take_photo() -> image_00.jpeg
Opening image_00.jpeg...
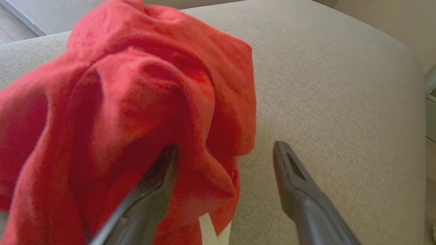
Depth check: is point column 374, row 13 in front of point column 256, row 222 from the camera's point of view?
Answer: No.
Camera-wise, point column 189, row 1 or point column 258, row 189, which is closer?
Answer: point column 258, row 189
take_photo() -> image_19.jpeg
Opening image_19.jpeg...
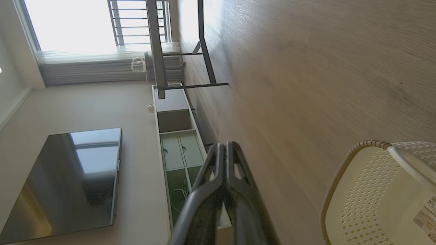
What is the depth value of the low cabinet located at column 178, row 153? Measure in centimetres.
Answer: 190.5
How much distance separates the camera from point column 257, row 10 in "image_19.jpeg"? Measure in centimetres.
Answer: 101.0
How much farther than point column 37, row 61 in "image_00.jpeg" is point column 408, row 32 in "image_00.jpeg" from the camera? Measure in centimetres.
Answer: 82.1
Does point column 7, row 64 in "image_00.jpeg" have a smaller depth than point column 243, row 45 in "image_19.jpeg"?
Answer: Yes.
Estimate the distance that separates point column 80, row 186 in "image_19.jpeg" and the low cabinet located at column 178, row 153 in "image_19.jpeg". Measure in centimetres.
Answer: 80.1
